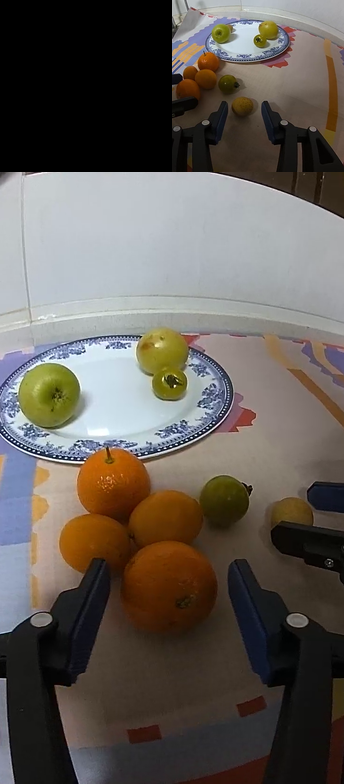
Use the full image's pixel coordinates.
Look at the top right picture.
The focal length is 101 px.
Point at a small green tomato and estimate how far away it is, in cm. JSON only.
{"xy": [259, 41], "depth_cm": 20.3}
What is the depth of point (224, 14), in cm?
35.8
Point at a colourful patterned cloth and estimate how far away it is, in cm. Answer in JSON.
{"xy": [300, 78], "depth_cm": 16.2}
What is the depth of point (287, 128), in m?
0.066
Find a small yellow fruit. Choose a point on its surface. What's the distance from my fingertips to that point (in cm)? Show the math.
Where the fingertips would meet: pixel (245, 104), depth ≈ 12.9 cm
Small yellow fruit: pixel (242, 106), depth ≈ 11.8 cm
Ahead = object depth − fingertip depth = 11.8 − 12.9 = -1.1 cm
Right of the fingertips ≈ -0.4 cm
Down from the fingertips ≈ 0.0 cm
Distance = √(ahead² + right² + down²) = √((-1.1)² + (-0.4)² + 0.0²) = 1.2 cm
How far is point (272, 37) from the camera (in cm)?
22.5
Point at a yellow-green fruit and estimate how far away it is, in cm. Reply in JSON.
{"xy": [268, 29], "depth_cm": 21.3}
